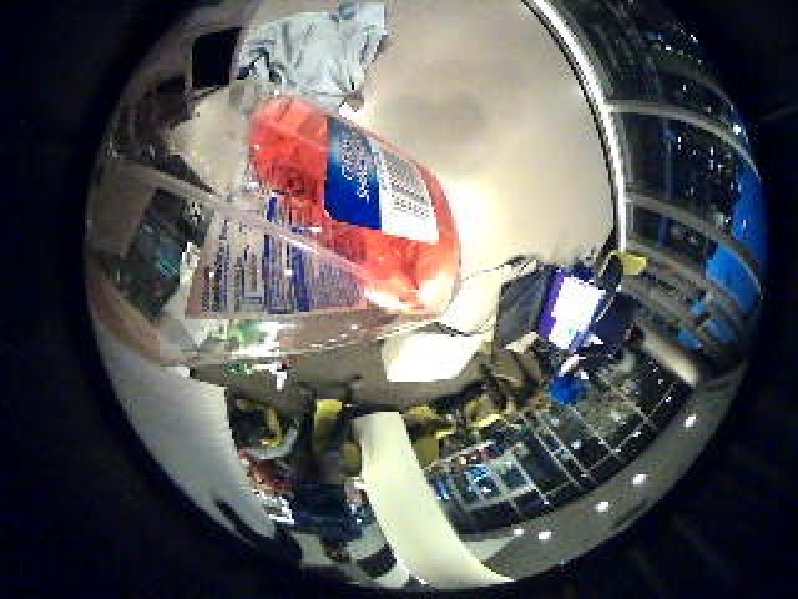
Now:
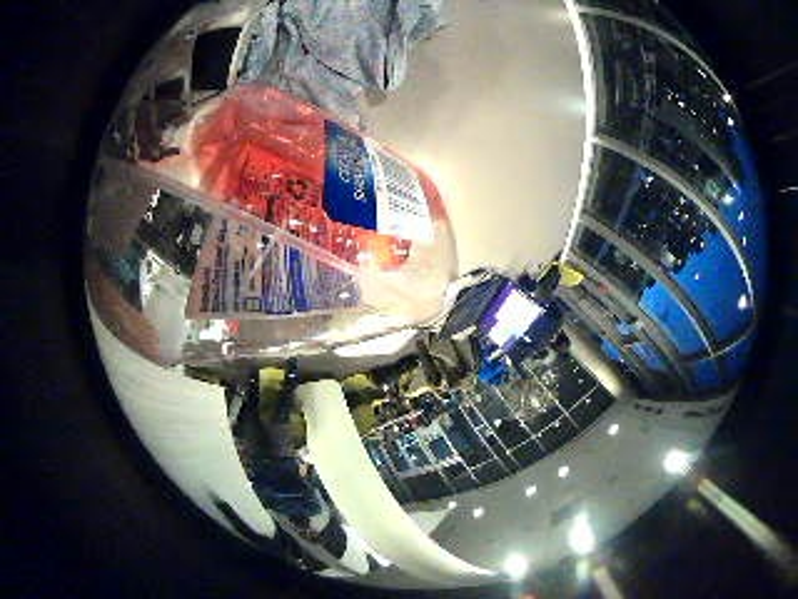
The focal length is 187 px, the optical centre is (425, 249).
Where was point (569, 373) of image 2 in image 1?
[649, 375]
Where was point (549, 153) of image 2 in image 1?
[552, 117]
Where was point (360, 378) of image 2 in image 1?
[423, 410]
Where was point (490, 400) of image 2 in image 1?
[567, 423]
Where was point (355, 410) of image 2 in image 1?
[418, 442]
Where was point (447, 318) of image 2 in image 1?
[495, 324]
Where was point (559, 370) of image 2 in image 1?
[640, 375]
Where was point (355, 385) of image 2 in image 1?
[418, 418]
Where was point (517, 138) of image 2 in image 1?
[506, 107]
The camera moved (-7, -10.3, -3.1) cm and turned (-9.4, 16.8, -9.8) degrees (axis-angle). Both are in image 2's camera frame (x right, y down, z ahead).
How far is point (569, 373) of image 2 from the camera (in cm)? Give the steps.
Same point in image 1: (649, 375)
Lens distortion: too large to triangulate
Depth ≈ 359.8 cm
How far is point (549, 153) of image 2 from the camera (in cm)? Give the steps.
Same point in image 1: (552, 117)
Lens distortion: too large to triangulate
Depth ≈ 48.3 cm
